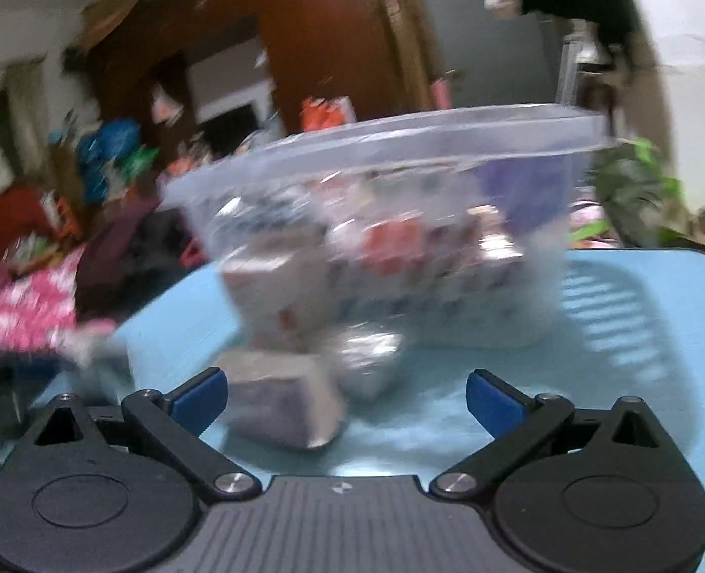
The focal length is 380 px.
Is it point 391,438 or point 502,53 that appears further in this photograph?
point 502,53

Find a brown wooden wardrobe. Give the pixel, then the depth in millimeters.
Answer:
(322, 45), 2025 millimeters

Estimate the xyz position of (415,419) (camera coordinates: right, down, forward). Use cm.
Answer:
(3.1, 6.7, 18.0)

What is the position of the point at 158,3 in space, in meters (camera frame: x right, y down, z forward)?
(-1.532, -2.237, 2.053)

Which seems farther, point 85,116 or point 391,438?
point 85,116

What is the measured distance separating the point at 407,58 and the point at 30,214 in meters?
3.169

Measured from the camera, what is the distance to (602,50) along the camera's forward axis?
2.671 ft

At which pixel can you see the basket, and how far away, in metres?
(403,228), 0.190 metres

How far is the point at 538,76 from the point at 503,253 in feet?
8.560

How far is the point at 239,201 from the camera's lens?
0.705ft

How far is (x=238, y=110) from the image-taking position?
2.694 m

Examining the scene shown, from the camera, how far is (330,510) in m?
0.047

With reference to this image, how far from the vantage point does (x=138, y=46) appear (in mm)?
2295

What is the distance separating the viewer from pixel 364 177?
17.7 centimetres

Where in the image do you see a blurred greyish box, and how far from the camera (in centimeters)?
[284, 408], 15.9 centimeters

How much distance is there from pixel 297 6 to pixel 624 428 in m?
2.633

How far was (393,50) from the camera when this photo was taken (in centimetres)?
213.3

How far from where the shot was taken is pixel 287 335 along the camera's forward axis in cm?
22.7

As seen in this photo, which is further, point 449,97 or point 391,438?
point 449,97

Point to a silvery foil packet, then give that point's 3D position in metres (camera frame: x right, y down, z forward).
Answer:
(370,354), at (0.010, 0.036, 0.195)

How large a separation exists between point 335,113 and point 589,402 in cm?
232.7
